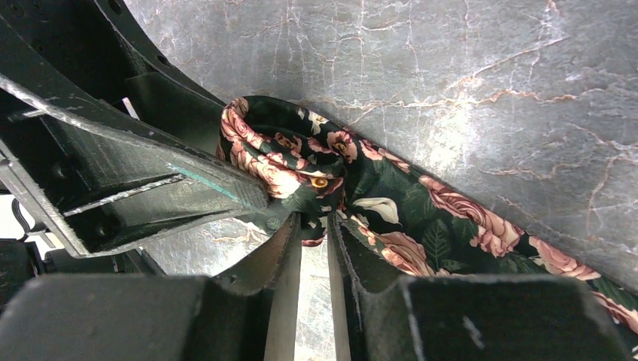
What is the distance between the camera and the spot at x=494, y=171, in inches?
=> around 5 inches
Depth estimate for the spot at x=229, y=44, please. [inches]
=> around 8 inches
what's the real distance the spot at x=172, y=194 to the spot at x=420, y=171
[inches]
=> around 4 inches
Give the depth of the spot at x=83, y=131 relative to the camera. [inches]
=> around 5 inches
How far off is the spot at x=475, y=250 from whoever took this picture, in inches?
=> around 5 inches
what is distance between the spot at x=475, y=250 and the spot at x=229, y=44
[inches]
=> around 7 inches
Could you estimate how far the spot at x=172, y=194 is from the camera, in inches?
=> around 5 inches
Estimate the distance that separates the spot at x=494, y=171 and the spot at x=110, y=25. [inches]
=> around 7 inches
